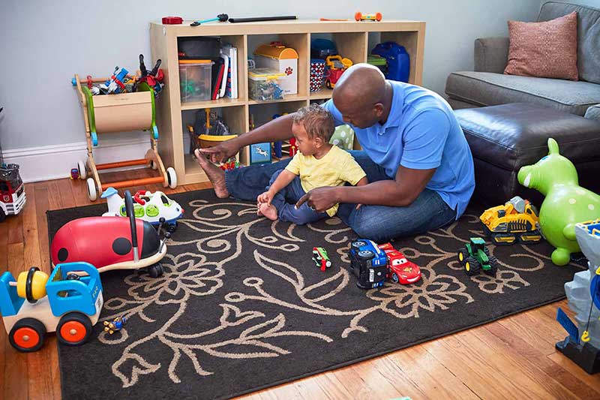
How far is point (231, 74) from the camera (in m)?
3.068
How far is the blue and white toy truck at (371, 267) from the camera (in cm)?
194.6
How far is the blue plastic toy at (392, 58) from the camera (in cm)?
348.6
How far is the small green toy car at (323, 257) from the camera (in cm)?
211.5
